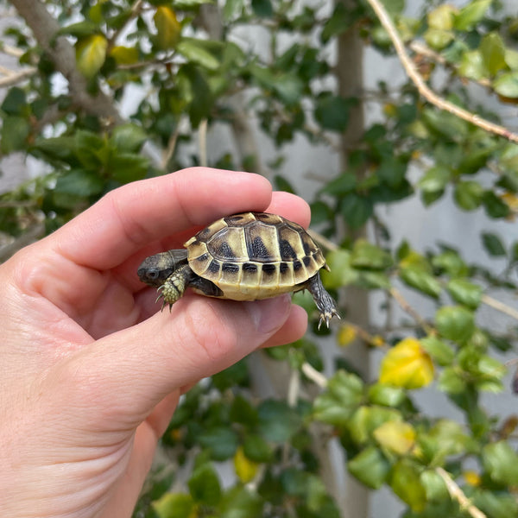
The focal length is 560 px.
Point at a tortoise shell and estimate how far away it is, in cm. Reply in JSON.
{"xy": [255, 255], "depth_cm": 15.5}
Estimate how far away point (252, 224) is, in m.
0.159
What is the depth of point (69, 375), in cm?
13.8
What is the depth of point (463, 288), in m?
0.189
